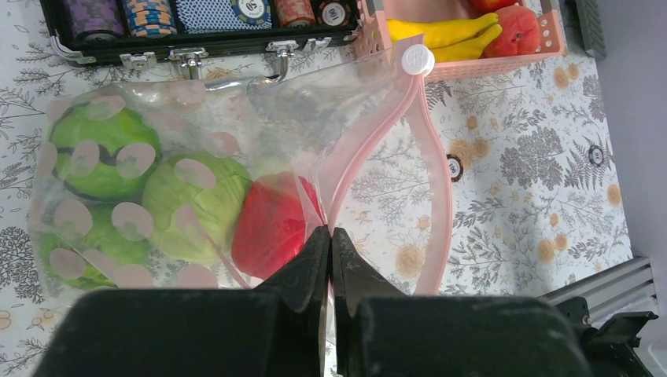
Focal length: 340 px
If we drive the gripper forward 1.4 in, do the fingertips go past the point where they'd be even with the green cabbage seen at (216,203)? Yes or no?
Answer:
no
Judging by the image, which way, down or up, should the bag seen at (195,173) go to reach the red pepper?
Answer:
down
Along the horizontal axis, is the gripper to the left of the green cabbage? Yes or no?
Answer:
no
